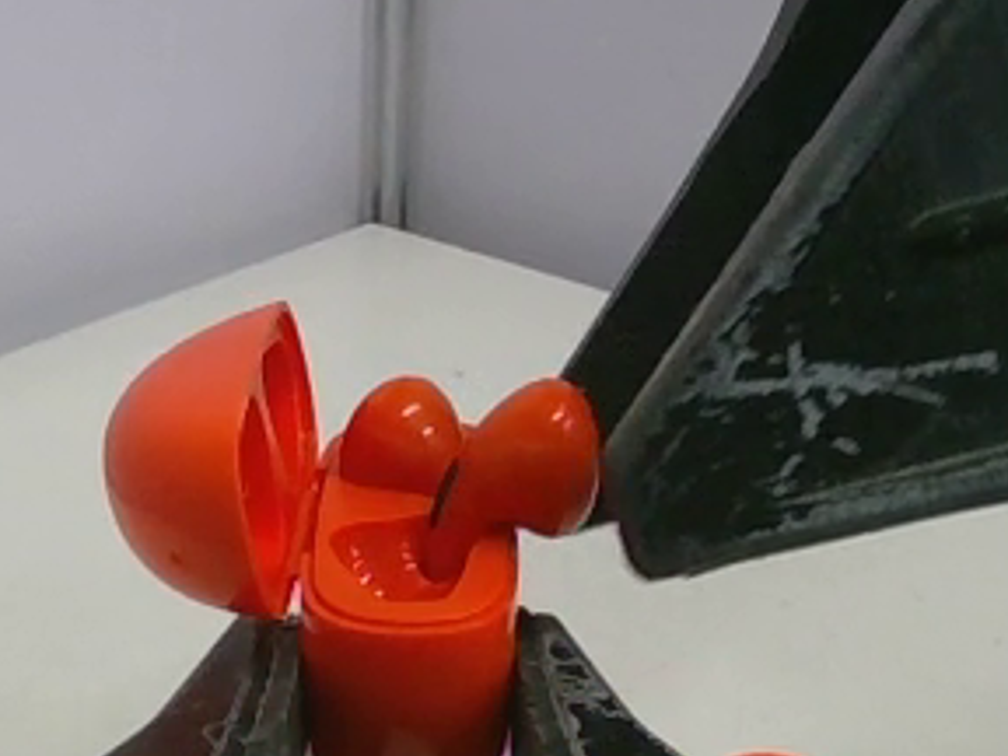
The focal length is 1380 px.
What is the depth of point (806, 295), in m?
0.117
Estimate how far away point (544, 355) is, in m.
0.787
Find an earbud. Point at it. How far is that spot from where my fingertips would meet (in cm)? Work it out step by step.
Where the fingertips would meet: at (411, 646), depth ≈ 14.9 cm
Earbud: at (523, 474), depth ≈ 12.4 cm
Ahead = object depth - fingertip depth = 12.4 - 14.9 = -2.5 cm
Right of the fingertips ≈ 1.0 cm
Down from the fingertips ≈ -1.8 cm
Total distance = √(ahead² + right² + down²) = √((-2.5)² + 1.0² + (-1.8)²) = 3.2 cm
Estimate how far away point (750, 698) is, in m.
0.514
